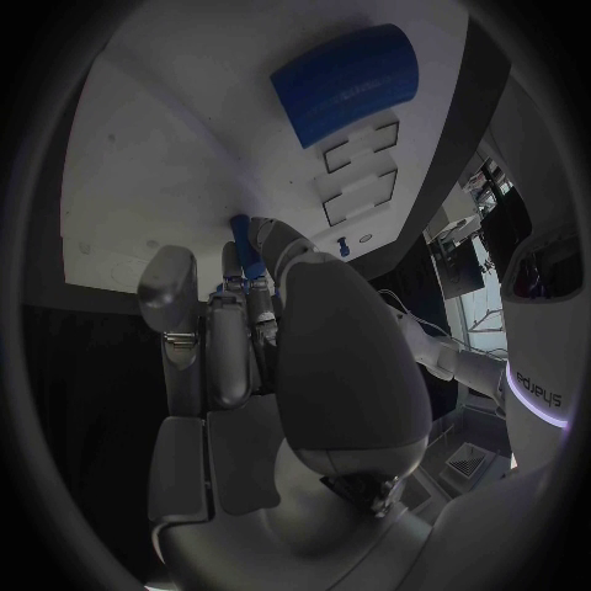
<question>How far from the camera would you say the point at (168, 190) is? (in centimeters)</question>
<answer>7.5</answer>
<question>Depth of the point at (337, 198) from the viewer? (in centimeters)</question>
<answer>12.2</answer>
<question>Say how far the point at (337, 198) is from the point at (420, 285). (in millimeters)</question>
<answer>1356</answer>
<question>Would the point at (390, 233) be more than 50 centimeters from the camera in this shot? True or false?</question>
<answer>false</answer>
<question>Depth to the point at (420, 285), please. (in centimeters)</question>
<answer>106.5</answer>
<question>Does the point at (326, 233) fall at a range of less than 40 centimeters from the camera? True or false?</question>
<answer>true</answer>
